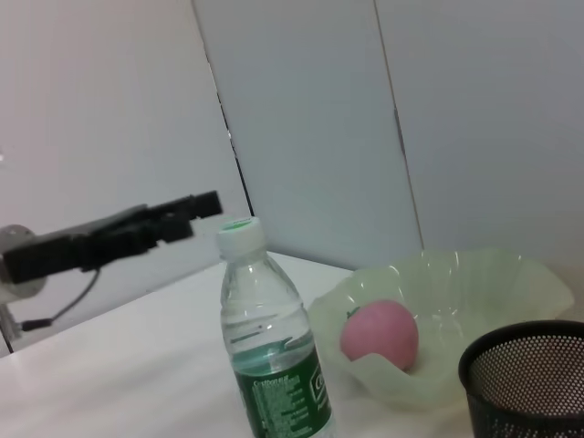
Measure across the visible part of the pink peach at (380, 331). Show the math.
Physical size ≈ 6.1 cm
Endpoints: (344, 325), (417, 339)
Apparent size = sqrt((417 - 344)^2 + (339 - 325)^2) = 74 px
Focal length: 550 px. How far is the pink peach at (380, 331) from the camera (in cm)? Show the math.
Distance = focal length * physical size / apparent size = 550 * 6.1 / 74 = 45.3 cm
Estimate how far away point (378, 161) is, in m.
0.616
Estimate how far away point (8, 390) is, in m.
0.637
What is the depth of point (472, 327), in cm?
50.8
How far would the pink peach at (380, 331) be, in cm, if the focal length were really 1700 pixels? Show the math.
Distance = focal length * physical size / apparent size = 1700 * 6.1 / 74 = 140.1 cm
